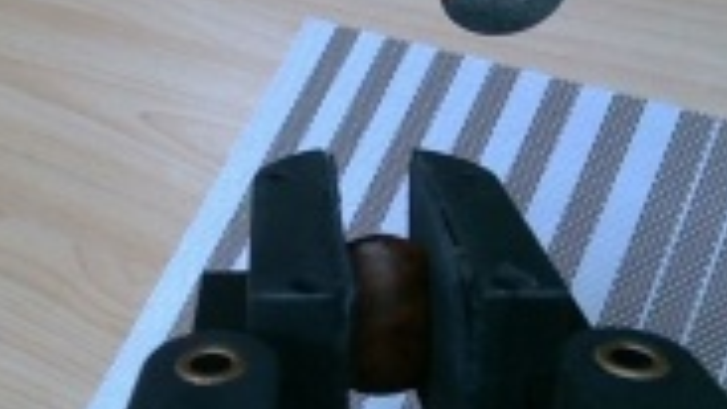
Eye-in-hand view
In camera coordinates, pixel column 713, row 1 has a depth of 12.2 inches.
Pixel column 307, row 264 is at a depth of 3.2 inches.
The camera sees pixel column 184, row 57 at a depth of 14.4 inches.
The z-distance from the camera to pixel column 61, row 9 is 15.7 inches.
